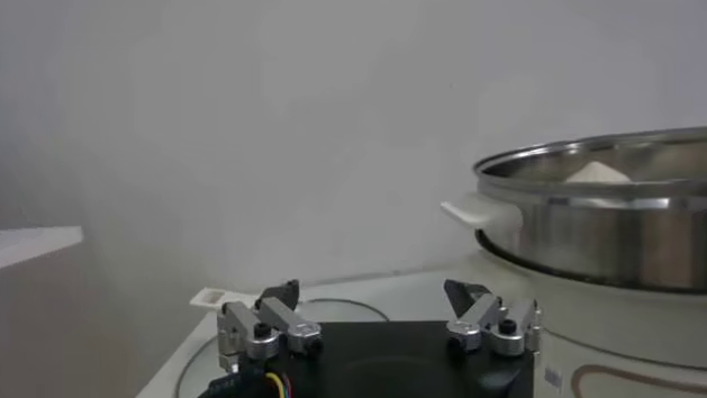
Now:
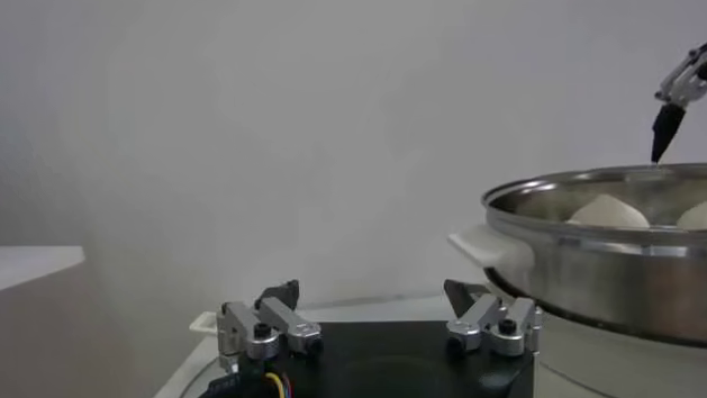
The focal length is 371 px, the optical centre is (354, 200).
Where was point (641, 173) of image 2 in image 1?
[629, 141]
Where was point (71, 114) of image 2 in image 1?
[60, 97]
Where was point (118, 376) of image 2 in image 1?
[121, 358]
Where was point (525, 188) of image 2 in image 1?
[518, 158]
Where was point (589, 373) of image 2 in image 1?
[578, 327]
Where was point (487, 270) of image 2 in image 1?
[477, 233]
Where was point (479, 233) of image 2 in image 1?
[470, 199]
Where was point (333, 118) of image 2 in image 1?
[325, 96]
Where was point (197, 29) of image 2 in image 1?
[185, 8]
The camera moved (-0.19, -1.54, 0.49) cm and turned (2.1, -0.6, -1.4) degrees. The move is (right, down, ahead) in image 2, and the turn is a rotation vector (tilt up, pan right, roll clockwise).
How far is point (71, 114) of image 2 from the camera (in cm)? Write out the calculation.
In image 1: (60, 97)
Lens distortion: small
Without the rotation = (60, 97) rotated by (-2.1, 0.6, 1.4) degrees = (71, 105)
Disparity in y = 105 - 114 = -9 px, too small to triangulate
Estimated depth ~ 64.2 cm
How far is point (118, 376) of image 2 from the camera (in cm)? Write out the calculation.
In image 1: (121, 358)
Lens distortion: small
Without the rotation = (121, 358) rotated by (-2.1, 0.6, 1.4) degrees = (119, 367)
Disparity in y = 367 - 376 = -9 px, too small to triangulate
Estimated depth ~ 74.7 cm
